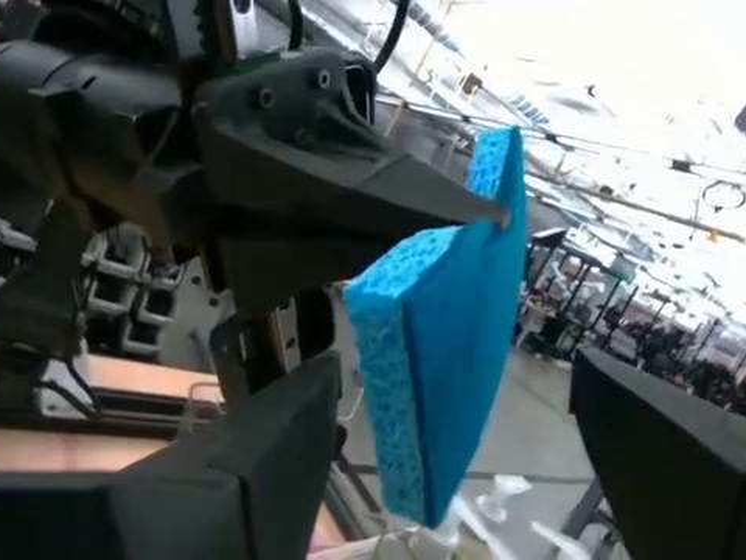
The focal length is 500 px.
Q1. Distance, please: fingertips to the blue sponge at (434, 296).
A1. Roughly 19mm.

